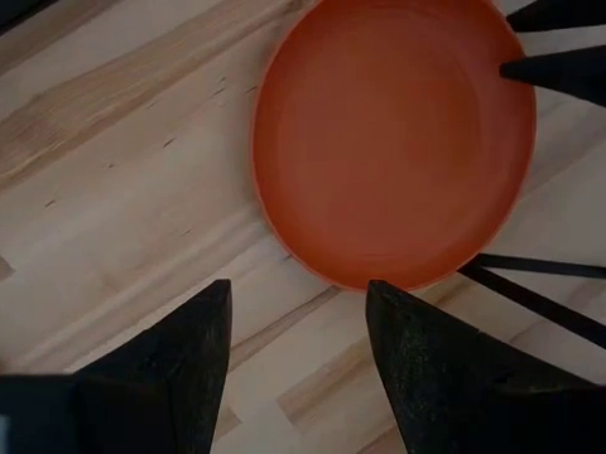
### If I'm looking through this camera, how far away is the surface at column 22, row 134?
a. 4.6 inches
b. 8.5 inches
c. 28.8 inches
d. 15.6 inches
b. 8.5 inches

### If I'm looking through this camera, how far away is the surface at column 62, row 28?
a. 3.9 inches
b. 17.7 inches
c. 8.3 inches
c. 8.3 inches

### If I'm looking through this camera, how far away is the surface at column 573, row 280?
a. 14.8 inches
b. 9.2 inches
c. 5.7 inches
a. 14.8 inches

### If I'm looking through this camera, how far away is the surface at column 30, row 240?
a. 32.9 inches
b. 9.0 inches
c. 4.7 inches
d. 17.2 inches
b. 9.0 inches

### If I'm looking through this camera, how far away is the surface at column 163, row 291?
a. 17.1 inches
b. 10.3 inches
b. 10.3 inches

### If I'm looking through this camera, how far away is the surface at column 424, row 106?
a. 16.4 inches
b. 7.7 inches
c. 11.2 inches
c. 11.2 inches

